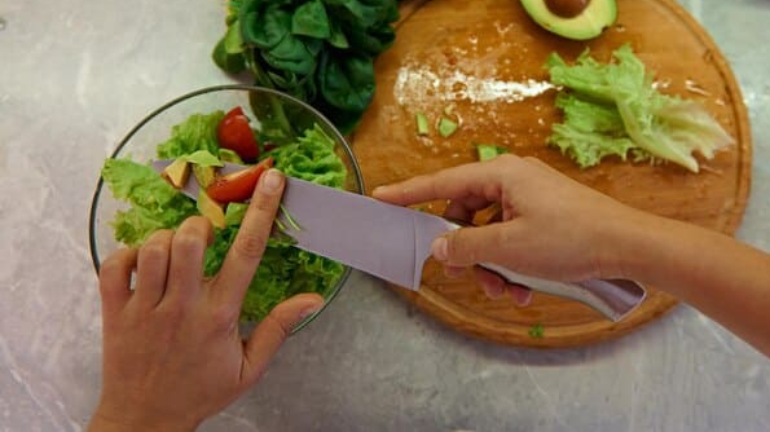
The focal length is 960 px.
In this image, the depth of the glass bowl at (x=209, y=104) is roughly 29 inches.
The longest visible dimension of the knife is 13 inches.
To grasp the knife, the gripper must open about 2 inches.
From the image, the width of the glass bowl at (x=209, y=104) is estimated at 7 inches.
